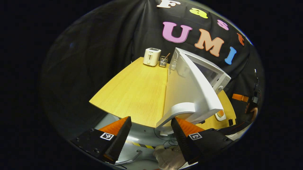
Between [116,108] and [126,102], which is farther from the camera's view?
[126,102]

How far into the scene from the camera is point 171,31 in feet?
1.94

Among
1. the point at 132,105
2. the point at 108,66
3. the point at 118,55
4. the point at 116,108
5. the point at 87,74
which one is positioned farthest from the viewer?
the point at 118,55

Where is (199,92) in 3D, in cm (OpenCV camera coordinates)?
(8.0, 1.1, 10.9)

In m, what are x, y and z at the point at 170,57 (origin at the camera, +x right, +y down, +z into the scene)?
(0.226, -0.385, 0.800)

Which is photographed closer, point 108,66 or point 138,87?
point 138,87

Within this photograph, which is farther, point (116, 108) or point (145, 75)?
point (145, 75)

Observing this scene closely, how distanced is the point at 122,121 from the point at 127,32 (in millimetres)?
860

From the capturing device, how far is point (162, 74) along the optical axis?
56.9 centimetres

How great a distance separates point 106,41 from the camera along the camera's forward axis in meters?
0.42

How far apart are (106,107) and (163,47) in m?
0.85

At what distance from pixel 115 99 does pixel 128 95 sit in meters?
0.07

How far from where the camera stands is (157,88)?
1.407ft

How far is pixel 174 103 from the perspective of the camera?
21.7 centimetres

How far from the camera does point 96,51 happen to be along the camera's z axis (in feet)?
1.25

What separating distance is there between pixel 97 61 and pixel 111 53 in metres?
0.16

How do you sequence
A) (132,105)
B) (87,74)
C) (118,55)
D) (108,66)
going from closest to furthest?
(132,105)
(87,74)
(108,66)
(118,55)

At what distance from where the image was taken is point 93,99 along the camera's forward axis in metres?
0.27

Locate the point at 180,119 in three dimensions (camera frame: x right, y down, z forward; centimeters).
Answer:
(5.2, 6.7, 11.6)

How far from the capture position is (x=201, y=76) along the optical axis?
0.444ft

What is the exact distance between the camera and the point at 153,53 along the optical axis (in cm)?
55.7

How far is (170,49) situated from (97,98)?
84.8 cm

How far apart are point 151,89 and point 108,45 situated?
530 mm
